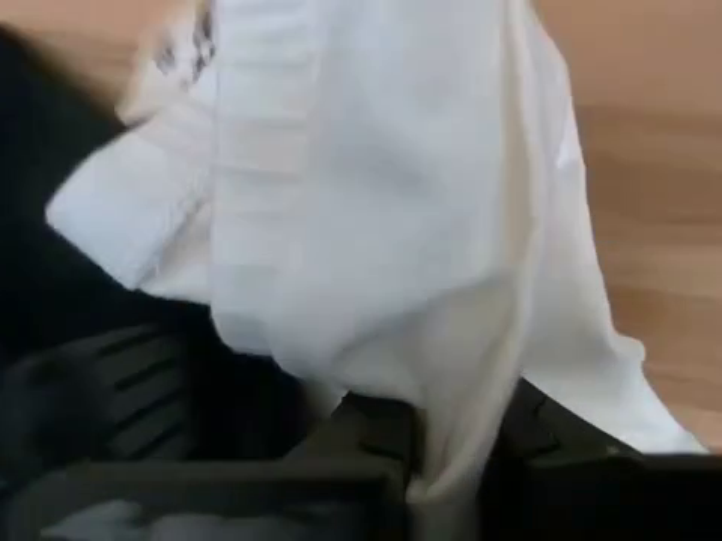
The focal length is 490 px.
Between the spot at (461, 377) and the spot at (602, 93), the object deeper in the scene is the spot at (602, 93).
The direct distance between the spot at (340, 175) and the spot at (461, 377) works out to 4.1 centimetres.
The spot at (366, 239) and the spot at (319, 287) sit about 1.1 centimetres from each other.
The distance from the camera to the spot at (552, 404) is 7.1 centimetres.
